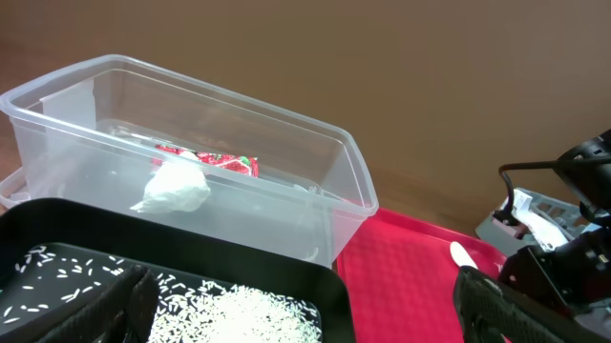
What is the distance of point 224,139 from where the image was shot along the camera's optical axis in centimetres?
42.2

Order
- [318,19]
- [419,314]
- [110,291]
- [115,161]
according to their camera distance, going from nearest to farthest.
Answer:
[110,291] < [115,161] < [419,314] < [318,19]

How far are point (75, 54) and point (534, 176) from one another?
0.949m

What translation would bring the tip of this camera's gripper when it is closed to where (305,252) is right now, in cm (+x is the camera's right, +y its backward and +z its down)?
(0.0, -21.0, 4.5)

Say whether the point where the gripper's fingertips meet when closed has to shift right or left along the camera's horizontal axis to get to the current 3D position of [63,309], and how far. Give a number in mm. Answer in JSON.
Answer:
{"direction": "left", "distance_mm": 51}

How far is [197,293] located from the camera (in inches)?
10.24

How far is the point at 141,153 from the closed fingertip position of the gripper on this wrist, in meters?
0.192

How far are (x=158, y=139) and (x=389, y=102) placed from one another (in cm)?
40.9

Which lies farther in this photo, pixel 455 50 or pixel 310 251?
pixel 455 50

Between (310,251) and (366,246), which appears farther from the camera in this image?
(366,246)

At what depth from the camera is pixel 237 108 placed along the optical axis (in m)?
0.399

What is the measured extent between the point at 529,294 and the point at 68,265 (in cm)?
42.9

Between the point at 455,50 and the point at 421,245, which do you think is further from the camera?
the point at 455,50

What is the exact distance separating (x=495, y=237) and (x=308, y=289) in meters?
0.386

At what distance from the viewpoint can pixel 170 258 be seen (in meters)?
0.267

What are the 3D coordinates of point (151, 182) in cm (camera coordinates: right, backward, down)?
(-12.7, -25.2, 0.8)

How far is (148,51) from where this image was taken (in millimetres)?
536

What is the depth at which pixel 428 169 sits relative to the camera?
67.0 centimetres

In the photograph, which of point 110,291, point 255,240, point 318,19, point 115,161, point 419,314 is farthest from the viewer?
point 318,19

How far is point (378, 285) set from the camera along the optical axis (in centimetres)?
34.8

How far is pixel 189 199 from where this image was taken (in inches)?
10.25

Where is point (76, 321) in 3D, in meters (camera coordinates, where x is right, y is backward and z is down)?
(-0.048, -0.064, 0.031)

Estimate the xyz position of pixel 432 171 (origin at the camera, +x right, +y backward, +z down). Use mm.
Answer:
(276, -675, -1)

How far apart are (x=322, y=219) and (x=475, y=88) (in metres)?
0.476

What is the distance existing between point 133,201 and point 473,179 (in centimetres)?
67.0

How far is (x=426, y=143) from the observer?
63.9 centimetres

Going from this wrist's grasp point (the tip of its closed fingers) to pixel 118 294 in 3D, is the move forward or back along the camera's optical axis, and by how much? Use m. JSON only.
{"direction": "back", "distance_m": 0.018}
